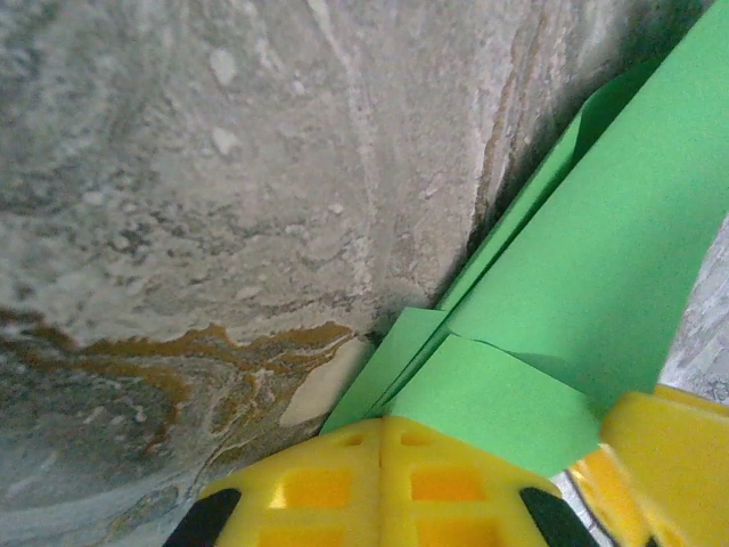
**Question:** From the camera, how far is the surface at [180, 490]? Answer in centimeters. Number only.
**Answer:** 6.6

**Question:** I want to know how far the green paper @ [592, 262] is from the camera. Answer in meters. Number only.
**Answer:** 0.102

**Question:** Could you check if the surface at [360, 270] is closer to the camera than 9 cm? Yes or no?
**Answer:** Yes.

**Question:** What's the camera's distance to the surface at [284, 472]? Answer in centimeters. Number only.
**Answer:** 6.9

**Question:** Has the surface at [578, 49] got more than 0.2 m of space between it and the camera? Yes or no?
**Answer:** No.

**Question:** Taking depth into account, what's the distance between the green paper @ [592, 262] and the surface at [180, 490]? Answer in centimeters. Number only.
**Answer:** 9.4

